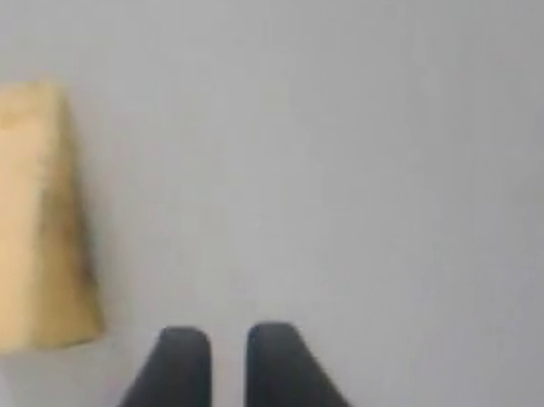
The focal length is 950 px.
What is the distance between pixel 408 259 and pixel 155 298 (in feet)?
0.23

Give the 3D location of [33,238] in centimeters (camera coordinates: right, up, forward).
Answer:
(-5.8, -0.8, 22.8)

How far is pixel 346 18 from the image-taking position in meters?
0.24

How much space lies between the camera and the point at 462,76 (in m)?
0.24

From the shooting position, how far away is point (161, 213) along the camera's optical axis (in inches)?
10.07

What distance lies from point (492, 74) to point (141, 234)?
100mm

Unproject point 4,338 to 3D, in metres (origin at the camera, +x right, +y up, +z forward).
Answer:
(-0.062, -0.031, 0.217)

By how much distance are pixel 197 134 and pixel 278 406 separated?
15.3 cm

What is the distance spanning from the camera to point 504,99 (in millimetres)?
241

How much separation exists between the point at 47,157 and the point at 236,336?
0.07 meters

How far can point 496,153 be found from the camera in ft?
0.80

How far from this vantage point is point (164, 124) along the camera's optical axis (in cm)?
25.1

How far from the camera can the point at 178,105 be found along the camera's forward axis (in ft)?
0.82

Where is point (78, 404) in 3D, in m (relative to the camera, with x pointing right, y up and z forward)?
(-0.055, -0.057, 0.268)

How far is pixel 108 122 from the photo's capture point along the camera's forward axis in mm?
252

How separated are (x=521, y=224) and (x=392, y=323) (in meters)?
0.04

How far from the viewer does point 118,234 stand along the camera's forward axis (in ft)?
0.84
